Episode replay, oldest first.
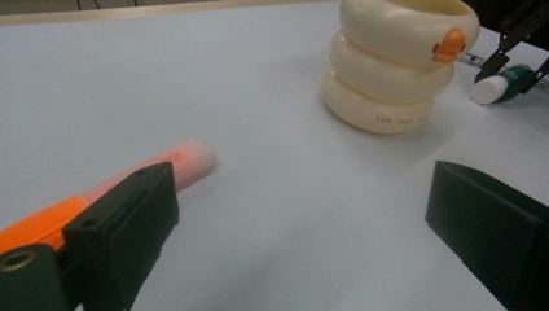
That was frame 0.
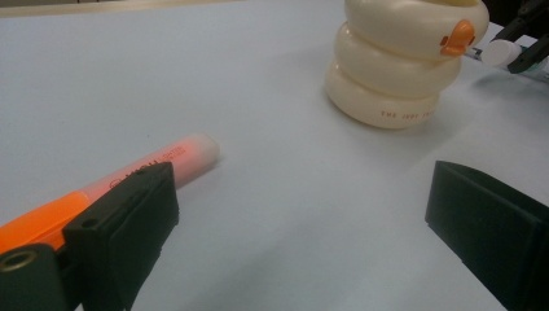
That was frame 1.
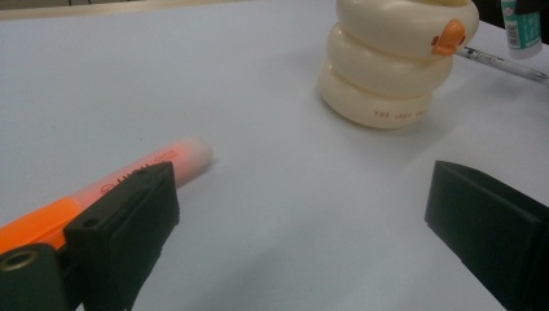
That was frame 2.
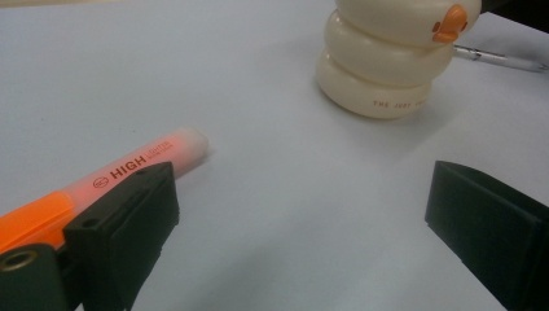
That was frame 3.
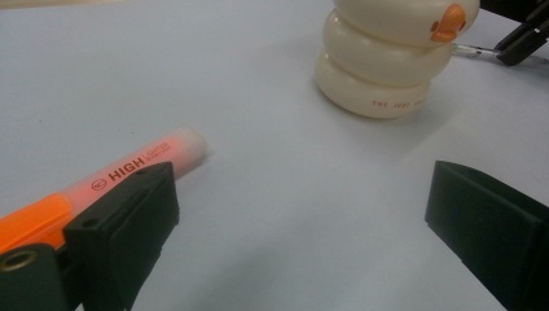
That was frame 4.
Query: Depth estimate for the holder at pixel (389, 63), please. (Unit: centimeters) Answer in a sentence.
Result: The range from the camera to the holder at pixel (389, 63) is 19.4 centimetres.
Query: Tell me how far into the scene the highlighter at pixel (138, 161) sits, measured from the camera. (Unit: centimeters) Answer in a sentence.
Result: The camera sees the highlighter at pixel (138, 161) at a depth of 16.0 centimetres.
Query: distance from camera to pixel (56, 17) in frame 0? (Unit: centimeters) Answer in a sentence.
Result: Seen from the camera, pixel (56, 17) in frame 0 lies at a depth of 37.8 centimetres.
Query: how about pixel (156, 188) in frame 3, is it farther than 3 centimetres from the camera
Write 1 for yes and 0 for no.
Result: 1
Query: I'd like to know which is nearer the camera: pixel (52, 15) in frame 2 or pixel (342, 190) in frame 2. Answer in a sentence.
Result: Of pixel (52, 15) in frame 2 and pixel (342, 190) in frame 2, the shallower in depth is pixel (342, 190) in frame 2.
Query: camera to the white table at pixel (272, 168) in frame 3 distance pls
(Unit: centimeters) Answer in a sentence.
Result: In camera coordinates, the white table at pixel (272, 168) in frame 3 has a depth of 18.6 centimetres.
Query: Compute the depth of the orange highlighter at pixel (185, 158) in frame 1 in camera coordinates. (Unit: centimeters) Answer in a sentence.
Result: Along the camera's viewing axis, the orange highlighter at pixel (185, 158) in frame 1 is 17.4 centimetres out.
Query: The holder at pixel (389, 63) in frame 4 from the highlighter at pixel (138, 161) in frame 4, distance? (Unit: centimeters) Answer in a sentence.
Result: distance from the holder at pixel (389, 63) in frame 4 to the highlighter at pixel (138, 161) in frame 4 is roughly 17.4 centimetres
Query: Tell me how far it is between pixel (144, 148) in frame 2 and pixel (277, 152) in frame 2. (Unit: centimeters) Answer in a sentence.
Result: The actual distance between pixel (144, 148) in frame 2 and pixel (277, 152) in frame 2 is close to 9.3 centimetres.
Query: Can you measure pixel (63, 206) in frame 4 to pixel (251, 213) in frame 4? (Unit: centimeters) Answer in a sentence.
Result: Measured point to point, pixel (63, 206) in frame 4 and pixel (251, 213) in frame 4 are 9.4 centimetres apart.
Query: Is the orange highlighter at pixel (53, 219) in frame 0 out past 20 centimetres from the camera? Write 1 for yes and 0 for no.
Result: 0
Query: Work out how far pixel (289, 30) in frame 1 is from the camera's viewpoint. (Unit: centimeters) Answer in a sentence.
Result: Pixel (289, 30) in frame 1 has a depth from the camera of 36.4 centimetres.
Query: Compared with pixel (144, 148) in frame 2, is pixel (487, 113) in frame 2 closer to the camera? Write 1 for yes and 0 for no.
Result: 0
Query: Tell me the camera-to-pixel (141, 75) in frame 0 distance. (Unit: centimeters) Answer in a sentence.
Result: The camera sees pixel (141, 75) in frame 0 at a depth of 26.3 centimetres.
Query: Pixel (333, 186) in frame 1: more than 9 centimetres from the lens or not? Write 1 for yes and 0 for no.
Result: 1
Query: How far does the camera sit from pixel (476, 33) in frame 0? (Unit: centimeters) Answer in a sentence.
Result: Pixel (476, 33) in frame 0 lies at roughly 19.3 centimetres from the camera.
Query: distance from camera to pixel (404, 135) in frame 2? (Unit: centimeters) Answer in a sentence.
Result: The camera sees pixel (404, 135) in frame 2 at a depth of 23.9 centimetres.
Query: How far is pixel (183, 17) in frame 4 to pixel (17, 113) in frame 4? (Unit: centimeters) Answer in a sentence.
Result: Measured in 3D, the distance from pixel (183, 17) in frame 4 to pixel (17, 113) in frame 4 is 20.1 centimetres.
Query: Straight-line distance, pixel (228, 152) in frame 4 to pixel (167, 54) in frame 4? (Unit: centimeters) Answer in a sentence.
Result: As the crow flies, pixel (228, 152) in frame 4 to pixel (167, 54) in frame 4 is 14.1 centimetres.
